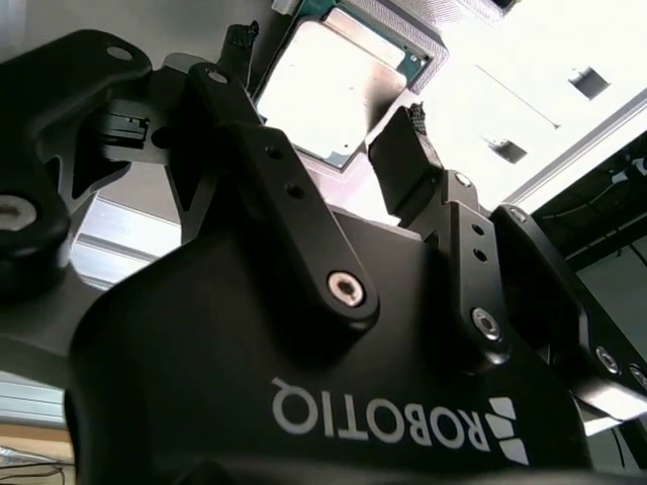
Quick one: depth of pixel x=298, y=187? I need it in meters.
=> 0.086m.
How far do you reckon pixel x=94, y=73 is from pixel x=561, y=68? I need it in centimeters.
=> 16.1cm.
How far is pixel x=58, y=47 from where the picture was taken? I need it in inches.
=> 3.7in.
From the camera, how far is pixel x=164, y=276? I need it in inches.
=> 2.7in.
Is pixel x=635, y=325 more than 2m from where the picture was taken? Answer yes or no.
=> No.
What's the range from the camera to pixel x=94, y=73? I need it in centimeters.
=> 9.3cm.
